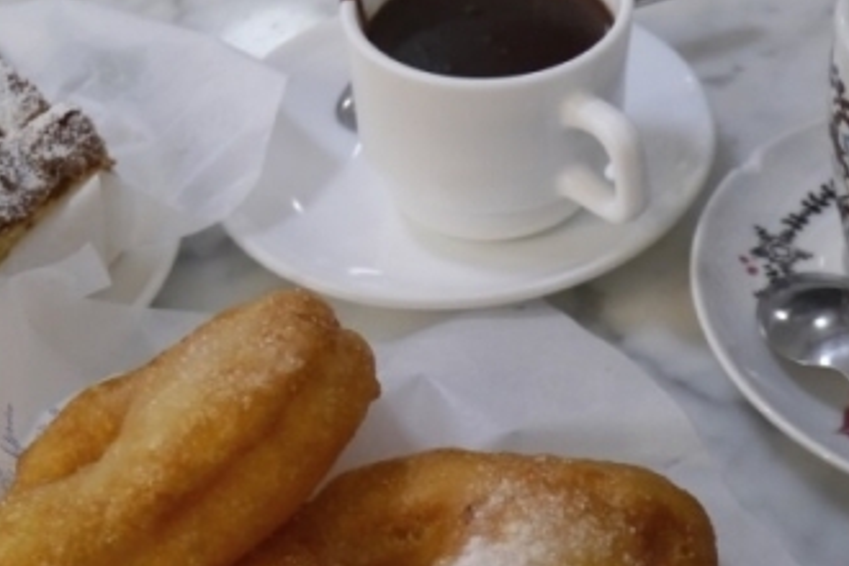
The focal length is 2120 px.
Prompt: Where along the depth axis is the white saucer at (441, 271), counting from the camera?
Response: 51.7 centimeters.

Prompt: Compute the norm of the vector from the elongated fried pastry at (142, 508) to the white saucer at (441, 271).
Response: Somewhere around 13.2 centimeters.

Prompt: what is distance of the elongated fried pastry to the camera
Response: Estimated at 40.8 centimeters.

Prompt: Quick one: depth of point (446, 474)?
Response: The depth is 42.9 centimeters.

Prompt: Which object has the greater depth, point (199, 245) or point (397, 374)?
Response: My answer is point (199, 245).

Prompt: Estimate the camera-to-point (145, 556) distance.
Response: Point (145, 556) sits about 40.9 centimeters away.

